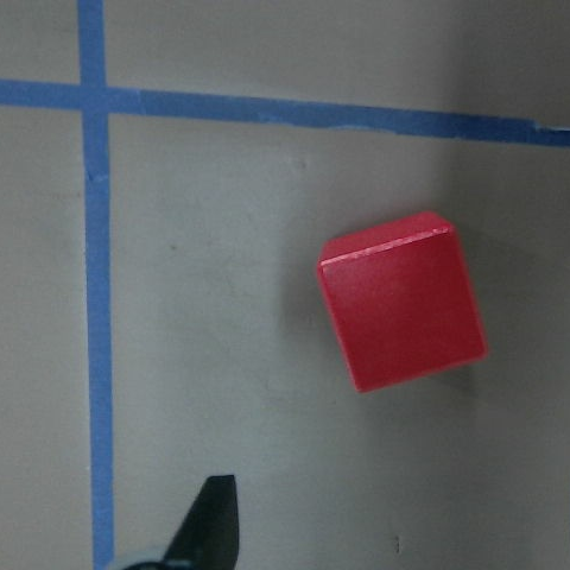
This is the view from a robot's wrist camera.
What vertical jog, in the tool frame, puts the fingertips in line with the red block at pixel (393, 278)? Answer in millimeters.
up by 58

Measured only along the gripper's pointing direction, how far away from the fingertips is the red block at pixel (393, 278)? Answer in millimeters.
21

